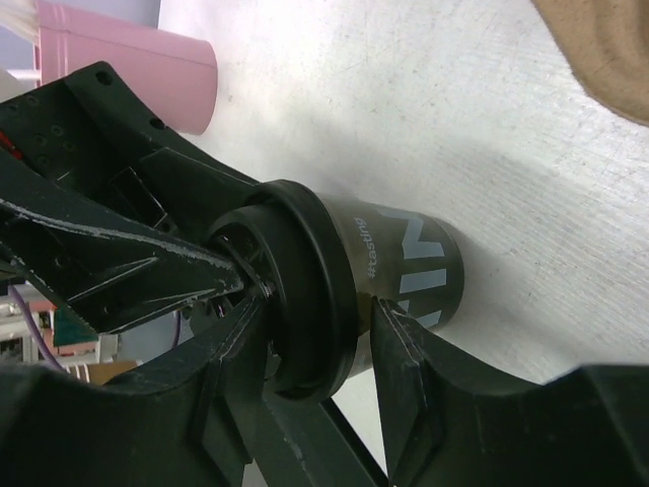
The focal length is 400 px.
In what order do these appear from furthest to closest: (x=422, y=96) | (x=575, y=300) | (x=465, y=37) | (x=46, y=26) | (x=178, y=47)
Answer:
(x=178, y=47) > (x=46, y=26) > (x=422, y=96) > (x=465, y=37) > (x=575, y=300)

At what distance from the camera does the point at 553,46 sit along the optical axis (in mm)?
165

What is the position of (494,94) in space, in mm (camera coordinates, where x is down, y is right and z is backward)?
(-69, 80, -186)

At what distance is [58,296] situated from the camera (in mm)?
168

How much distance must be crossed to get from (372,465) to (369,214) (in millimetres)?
184

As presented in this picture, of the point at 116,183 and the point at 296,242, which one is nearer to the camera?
the point at 296,242

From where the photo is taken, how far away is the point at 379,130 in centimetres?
24.4

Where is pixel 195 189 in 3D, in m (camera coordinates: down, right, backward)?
(-0.026, -0.063, -0.199)

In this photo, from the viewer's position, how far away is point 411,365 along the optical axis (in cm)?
8.0

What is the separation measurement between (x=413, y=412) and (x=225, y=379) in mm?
38

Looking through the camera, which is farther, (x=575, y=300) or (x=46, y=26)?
(x=46, y=26)

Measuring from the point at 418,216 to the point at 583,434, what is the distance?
168 mm

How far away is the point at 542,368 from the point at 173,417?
0.538ft

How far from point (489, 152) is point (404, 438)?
147 millimetres

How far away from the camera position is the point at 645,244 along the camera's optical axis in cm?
14.2

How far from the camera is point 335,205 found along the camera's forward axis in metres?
0.149

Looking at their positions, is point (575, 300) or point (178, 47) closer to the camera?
point (575, 300)

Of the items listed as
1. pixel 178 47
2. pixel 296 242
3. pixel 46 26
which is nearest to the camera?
pixel 296 242

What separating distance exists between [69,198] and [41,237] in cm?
2.7

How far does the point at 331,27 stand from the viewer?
0.909 ft

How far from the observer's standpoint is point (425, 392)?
73 mm

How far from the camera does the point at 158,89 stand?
0.399 meters

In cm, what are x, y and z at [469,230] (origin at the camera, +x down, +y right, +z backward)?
(-0.6, 7.3, -19.8)
